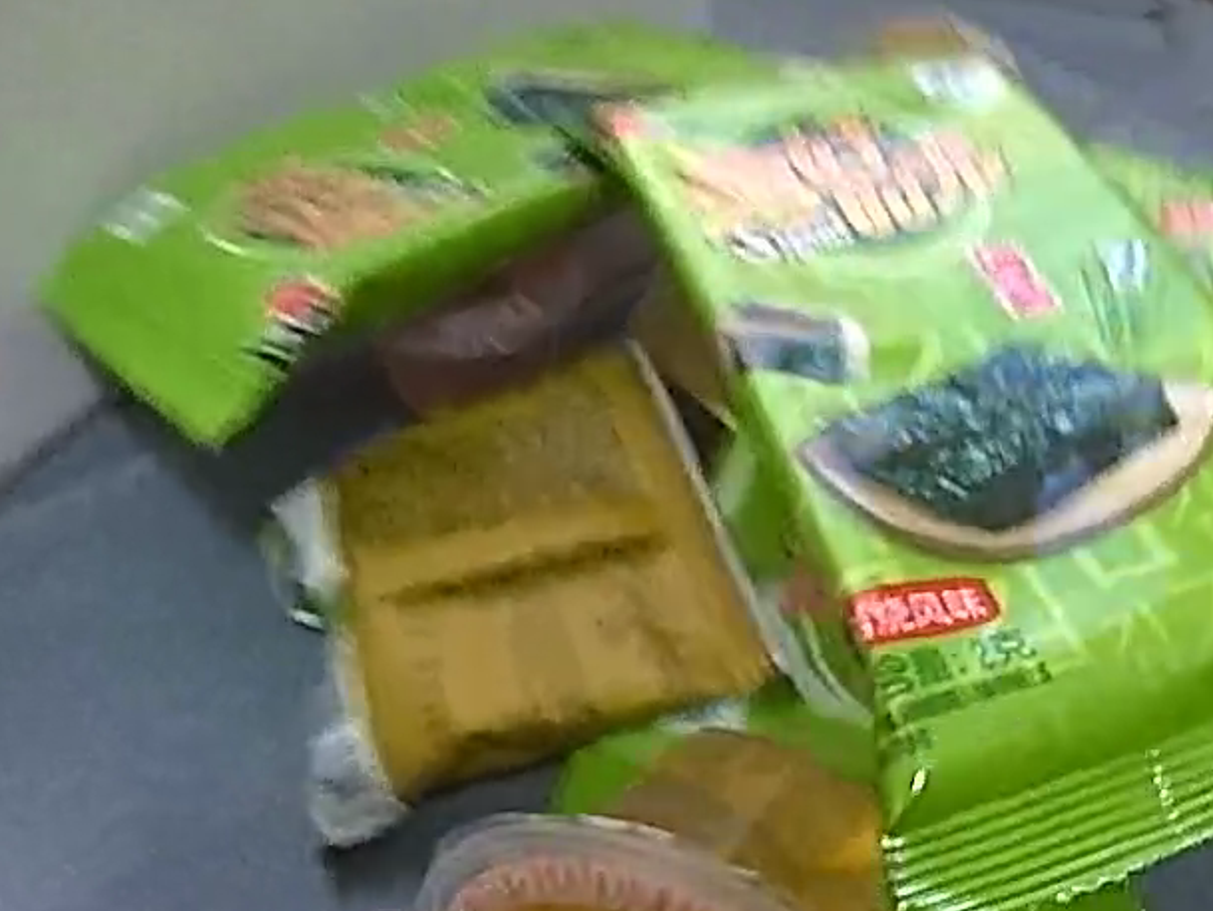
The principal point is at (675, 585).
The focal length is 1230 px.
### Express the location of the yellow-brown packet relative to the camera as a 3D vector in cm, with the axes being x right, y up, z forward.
(-2.0, 0.6, 18.2)

